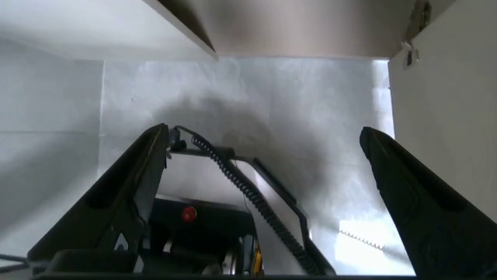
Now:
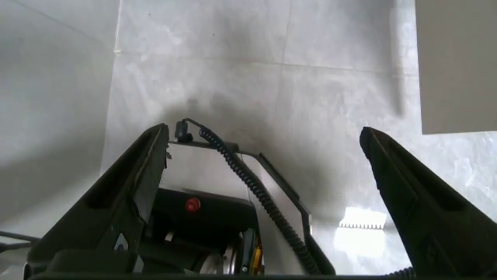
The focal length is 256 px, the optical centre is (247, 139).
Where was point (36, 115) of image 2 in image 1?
[14, 231]
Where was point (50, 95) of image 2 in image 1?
[28, 206]
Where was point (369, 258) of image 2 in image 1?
out of view
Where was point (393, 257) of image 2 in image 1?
out of view
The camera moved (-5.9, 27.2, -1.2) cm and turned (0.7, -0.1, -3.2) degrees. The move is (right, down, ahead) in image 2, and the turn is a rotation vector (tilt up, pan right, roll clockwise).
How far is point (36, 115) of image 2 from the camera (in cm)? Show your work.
Match in image 1: (14, 231)
Lens distortion: small
With the camera's turn undone = (14, 231) rotated by (-0.7, 0.1, 3.2) degrees = (9, 221)
Shift in y = 221 - 115 = 106 px
Pixels from centre = 221 - 139 = 82 px
Depth = (focal length · move down - pixels from centre · move ahead) / shift = (256 · 27.2 - 82 · (-1.2)) / 106 = (6963.2 - (-98.4)) / 106 = 7061.6 / 106 = 66.6 cm
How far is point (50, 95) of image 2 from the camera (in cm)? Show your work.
Match in image 1: (28, 206)
Lens distortion: small
With the camera's turn undone = (28, 206) rotated by (-0.7, 0.1, 3.2) degrees = (25, 197)
Shift in y = 197 - 95 = 102 px
Pixels from centre = 197 - 139 = 58 px
Depth = (focal length · move down - pixels from centre · move ahead) / shift = (256 · 27.2 - 58 · (-1.2)) / 102 = (6963.2 - (-69.6)) / 102 = 7032.8 / 102 = 68.9 cm
